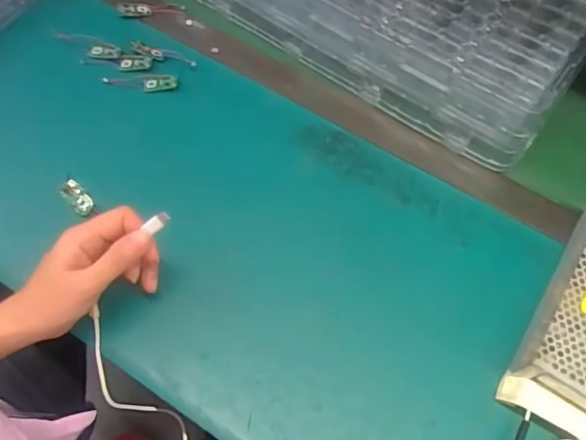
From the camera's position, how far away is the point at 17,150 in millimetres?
515

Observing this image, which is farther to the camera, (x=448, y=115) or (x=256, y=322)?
(x=448, y=115)

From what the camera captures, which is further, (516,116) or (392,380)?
(516,116)

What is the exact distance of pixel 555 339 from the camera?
0.398m

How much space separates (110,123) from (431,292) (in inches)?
13.68

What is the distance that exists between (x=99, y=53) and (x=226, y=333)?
0.334 meters

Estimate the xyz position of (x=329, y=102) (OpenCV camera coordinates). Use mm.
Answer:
(39, -123, 565)

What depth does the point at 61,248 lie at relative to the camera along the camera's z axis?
0.393m

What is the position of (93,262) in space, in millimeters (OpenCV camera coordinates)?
(-148, 31, 399)

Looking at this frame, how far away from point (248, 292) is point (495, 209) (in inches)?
9.64

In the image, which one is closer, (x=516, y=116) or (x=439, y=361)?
(x=439, y=361)

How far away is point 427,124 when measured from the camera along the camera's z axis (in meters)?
0.542

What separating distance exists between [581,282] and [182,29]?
467 mm

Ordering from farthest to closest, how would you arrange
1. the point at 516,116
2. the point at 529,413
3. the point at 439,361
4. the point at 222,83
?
the point at 222,83 → the point at 516,116 → the point at 439,361 → the point at 529,413

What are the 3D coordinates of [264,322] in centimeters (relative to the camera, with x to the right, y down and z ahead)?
(-2.4, 8.7, 45.5)

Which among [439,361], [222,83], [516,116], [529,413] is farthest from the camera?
[222,83]

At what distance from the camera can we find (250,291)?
1.532 ft

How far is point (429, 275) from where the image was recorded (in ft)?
1.571

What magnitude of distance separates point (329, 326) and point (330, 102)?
0.780 ft

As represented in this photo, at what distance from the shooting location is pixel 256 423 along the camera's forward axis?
1.346 ft

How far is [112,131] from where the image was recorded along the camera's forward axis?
20.88 inches

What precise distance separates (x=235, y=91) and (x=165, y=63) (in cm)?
8.2

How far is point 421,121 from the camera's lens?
1.786ft
